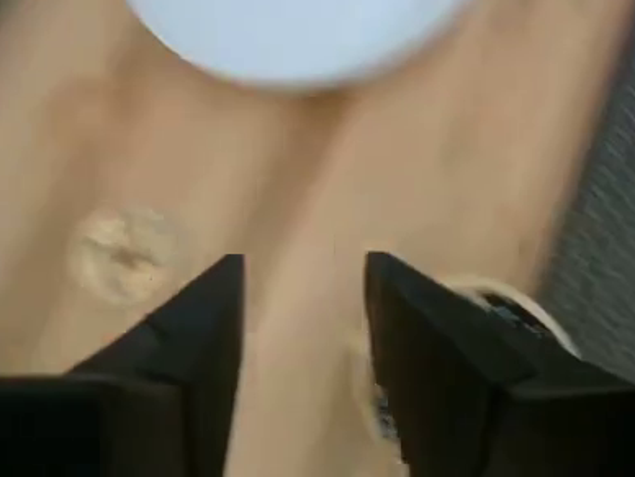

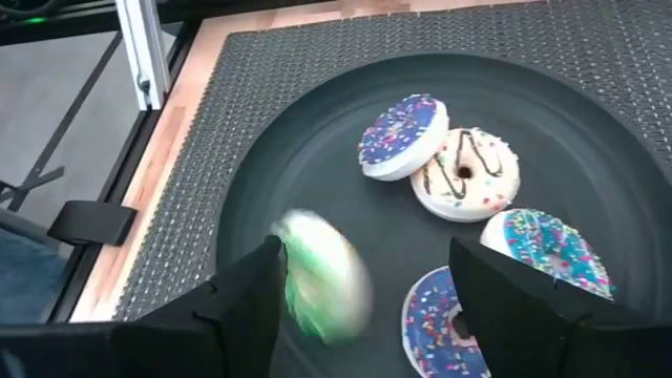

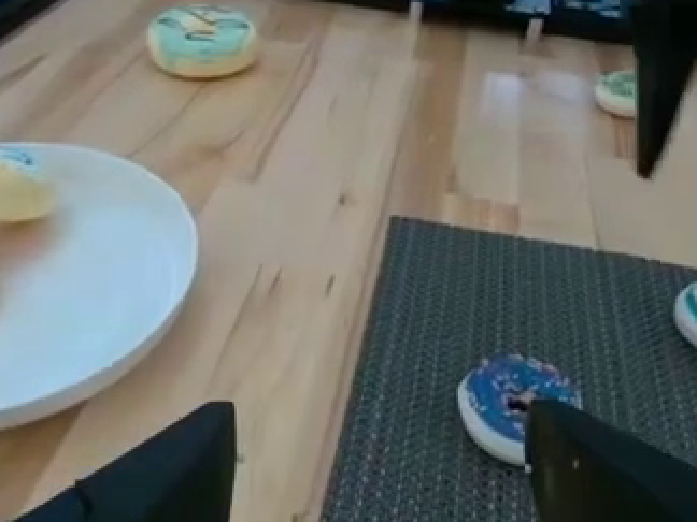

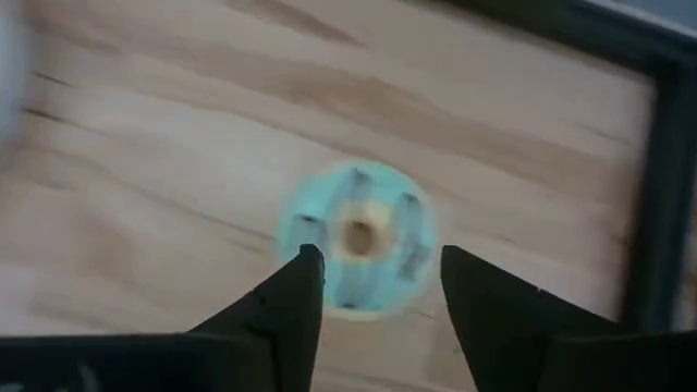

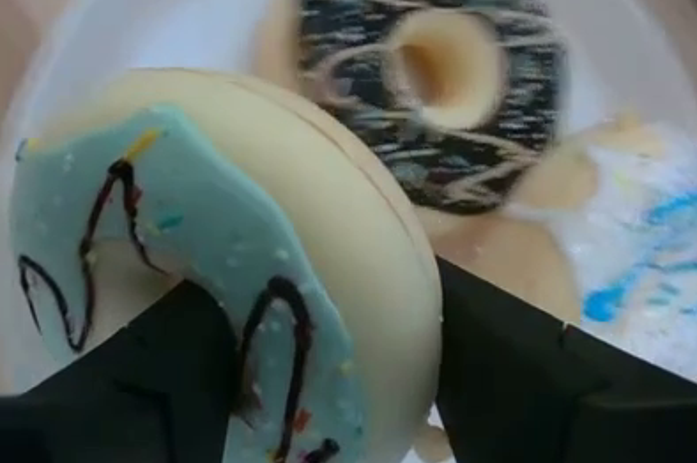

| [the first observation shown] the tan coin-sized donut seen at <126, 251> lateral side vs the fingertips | Left. |
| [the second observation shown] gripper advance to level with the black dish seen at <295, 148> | 88mm. |
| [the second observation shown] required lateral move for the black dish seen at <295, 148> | Left. |
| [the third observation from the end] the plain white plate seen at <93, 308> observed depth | 317mm. |
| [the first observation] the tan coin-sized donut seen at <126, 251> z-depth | 255mm. |
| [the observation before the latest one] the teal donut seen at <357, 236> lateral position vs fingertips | 7mm left. |
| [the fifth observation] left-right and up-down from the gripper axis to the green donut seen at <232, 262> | 16mm left; 17mm up. |
